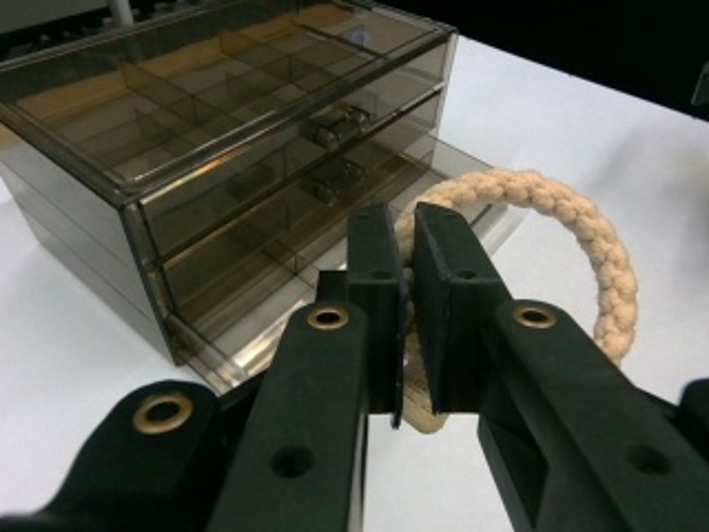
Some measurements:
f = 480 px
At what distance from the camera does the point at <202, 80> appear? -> The depth is 30.3 centimeters.
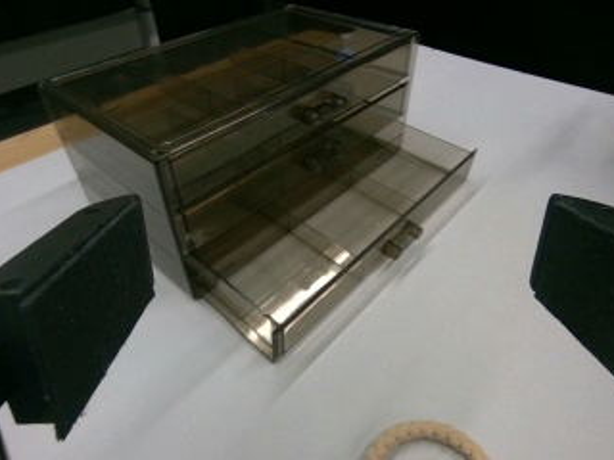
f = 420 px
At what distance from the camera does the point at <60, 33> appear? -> The depth is 149.9 centimeters.
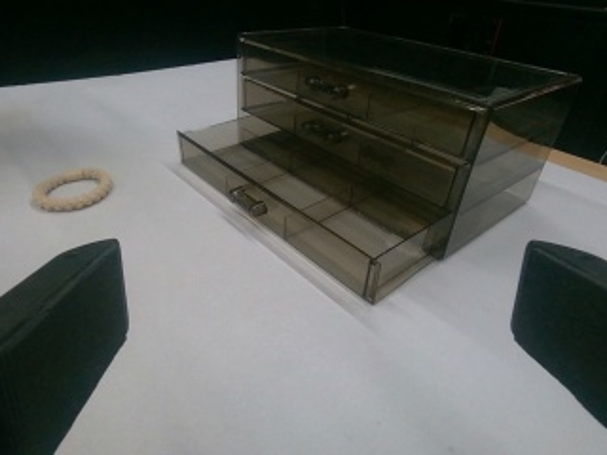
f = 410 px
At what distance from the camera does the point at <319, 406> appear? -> The depth is 18.3 centimeters.
